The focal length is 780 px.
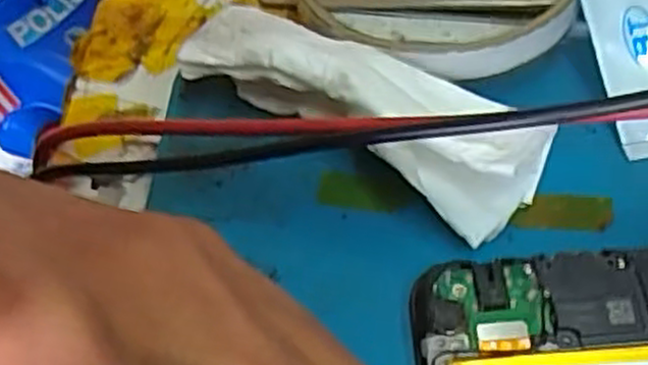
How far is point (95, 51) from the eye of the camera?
0.225m

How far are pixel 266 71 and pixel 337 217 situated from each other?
0.038 meters

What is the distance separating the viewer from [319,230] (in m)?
0.187

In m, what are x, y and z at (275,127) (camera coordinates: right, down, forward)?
(-0.010, -0.012, 0.172)

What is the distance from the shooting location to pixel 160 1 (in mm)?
238

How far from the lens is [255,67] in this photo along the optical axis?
0.620 feet

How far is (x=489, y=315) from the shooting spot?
161 mm

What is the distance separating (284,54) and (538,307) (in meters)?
0.082

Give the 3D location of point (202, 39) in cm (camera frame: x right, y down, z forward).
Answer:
(-3.0, -3.5, 19.7)

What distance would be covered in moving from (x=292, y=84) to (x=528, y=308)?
7.5 cm

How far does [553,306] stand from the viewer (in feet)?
0.530

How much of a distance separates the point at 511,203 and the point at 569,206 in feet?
0.051

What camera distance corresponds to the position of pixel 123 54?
224 millimetres

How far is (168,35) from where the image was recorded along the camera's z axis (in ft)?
0.742

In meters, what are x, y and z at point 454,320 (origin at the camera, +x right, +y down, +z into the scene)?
(0.027, 0.029, 0.160)

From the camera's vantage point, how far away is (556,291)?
16.3cm

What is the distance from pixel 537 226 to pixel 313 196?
0.054 meters
